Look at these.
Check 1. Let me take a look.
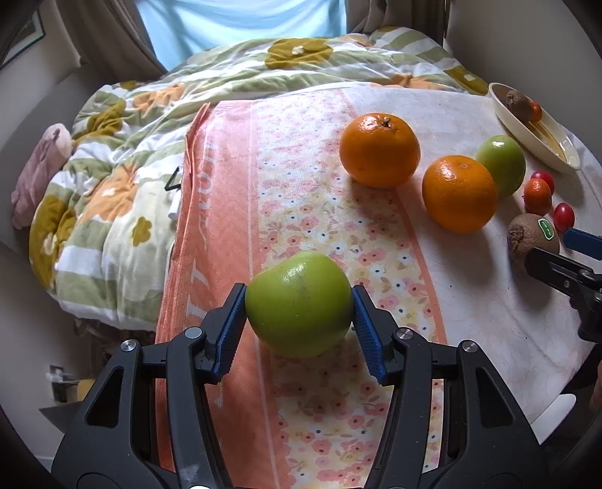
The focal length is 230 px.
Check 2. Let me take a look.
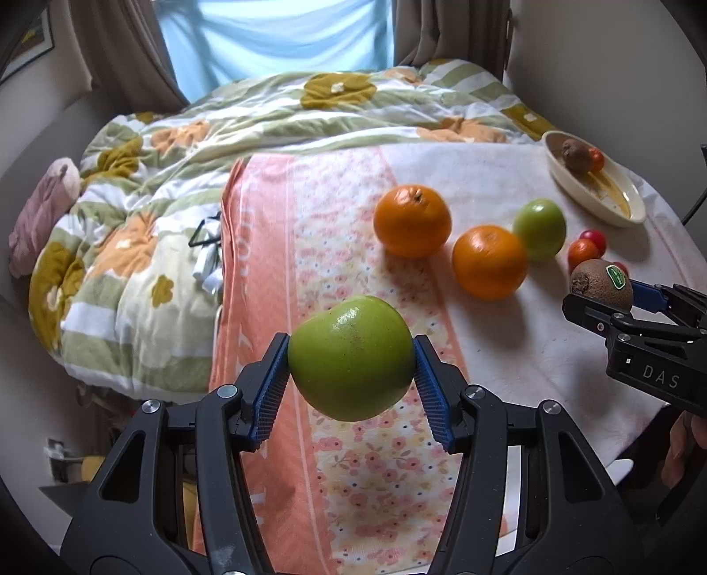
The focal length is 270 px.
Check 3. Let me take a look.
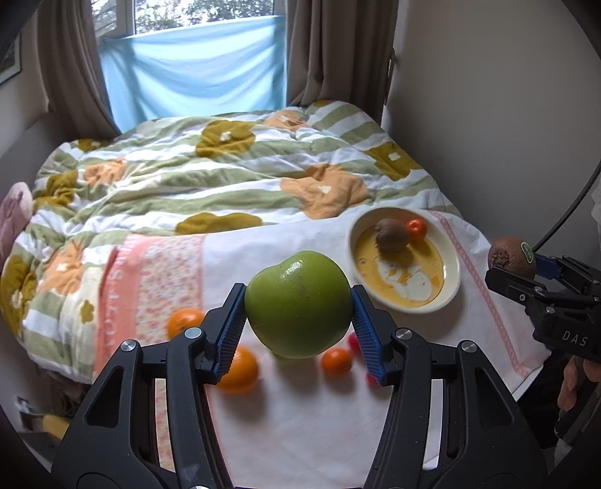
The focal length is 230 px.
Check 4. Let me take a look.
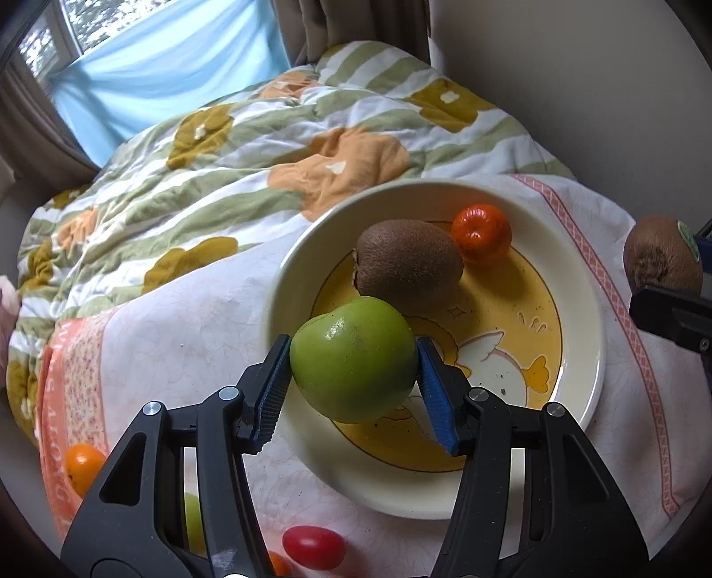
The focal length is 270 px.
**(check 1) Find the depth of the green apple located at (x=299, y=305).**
0.088 m

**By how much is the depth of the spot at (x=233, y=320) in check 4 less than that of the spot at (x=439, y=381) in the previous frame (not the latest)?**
0.038 m

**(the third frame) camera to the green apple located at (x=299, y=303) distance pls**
0.090 m

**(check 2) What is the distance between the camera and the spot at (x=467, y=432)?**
0.062 m

